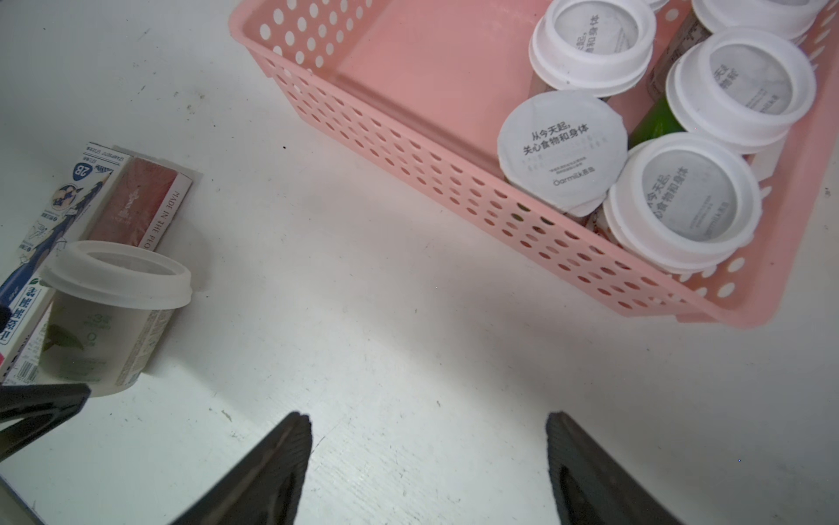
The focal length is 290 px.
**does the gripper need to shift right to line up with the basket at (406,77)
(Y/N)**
N

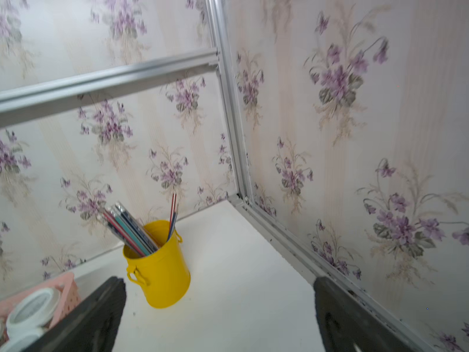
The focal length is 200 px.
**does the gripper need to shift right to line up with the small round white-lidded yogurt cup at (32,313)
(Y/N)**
N

